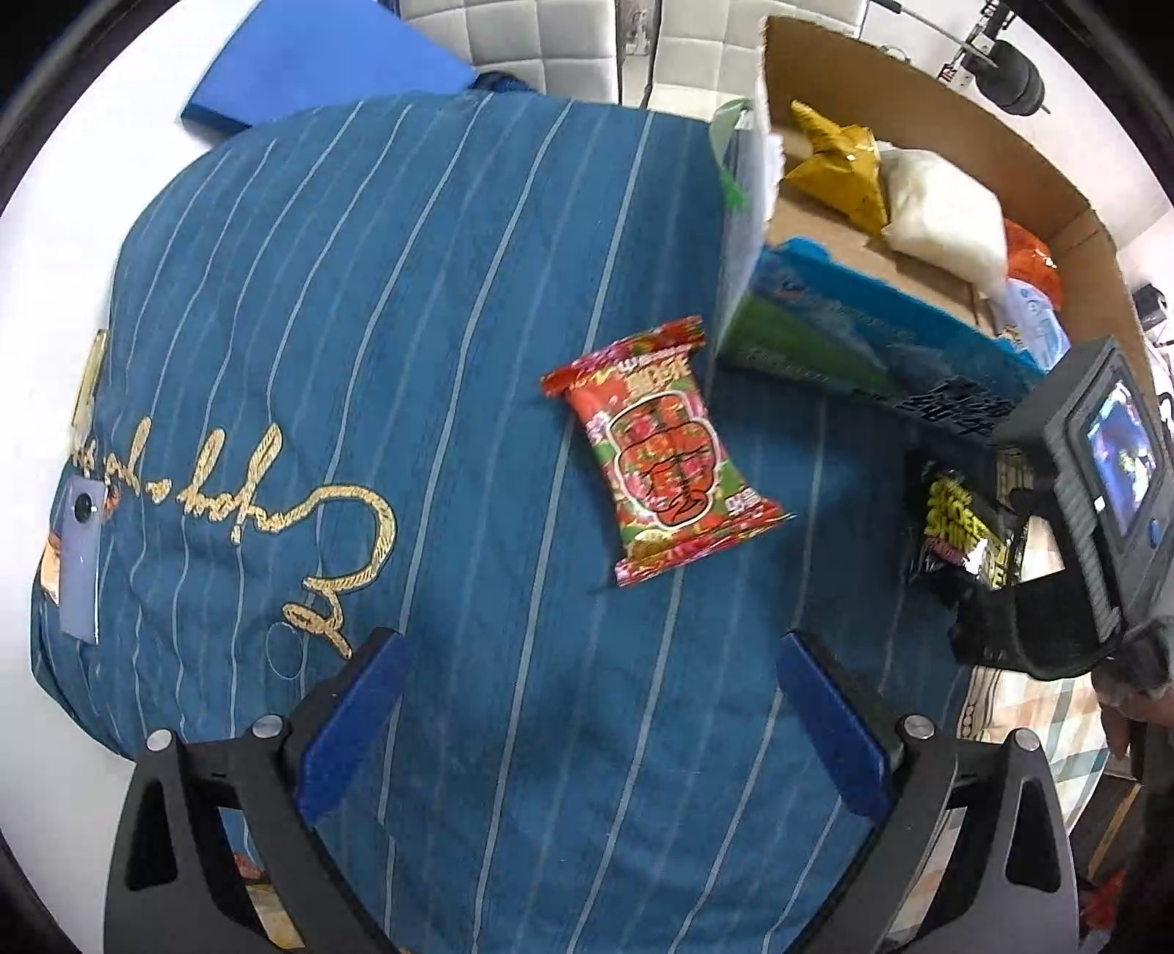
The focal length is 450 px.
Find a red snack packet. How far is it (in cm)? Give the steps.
Pixel: (660, 452)
Edge pixels: (620, 340), (705, 556)
Apparent span = √((705 - 620)² + (556 - 340)²) = 232 px
True span ≈ 10.6 cm
Depth = focal length × true span / apparent span = 450 × 10.6 / 232 = 20.6 cm
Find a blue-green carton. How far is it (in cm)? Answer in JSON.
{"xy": [843, 330], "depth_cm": 15.3}
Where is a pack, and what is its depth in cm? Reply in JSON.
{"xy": [954, 529], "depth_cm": 18.3}
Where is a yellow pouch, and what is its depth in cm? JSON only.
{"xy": [837, 169], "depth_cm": 18.8}
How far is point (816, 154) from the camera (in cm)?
19.5
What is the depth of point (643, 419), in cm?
19.6
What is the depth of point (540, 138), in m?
0.243
